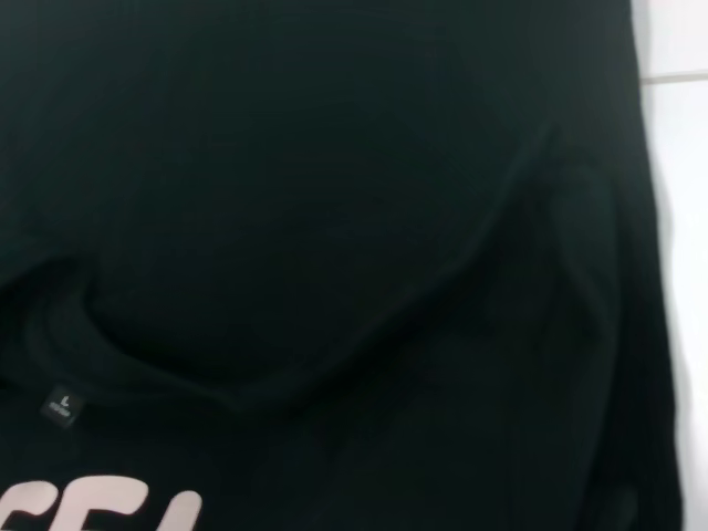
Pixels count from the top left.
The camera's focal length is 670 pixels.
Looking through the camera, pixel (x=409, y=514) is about 24 cm away.
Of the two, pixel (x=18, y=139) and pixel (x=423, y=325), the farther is pixel (x=18, y=139).
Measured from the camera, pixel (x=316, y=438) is 27 cm away.
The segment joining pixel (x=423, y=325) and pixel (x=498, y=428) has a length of 5 cm.
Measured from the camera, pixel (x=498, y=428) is 24 cm away.
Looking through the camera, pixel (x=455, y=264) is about 27 cm away.
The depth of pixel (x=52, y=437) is 30 cm.
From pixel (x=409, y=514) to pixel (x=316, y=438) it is 5 cm.
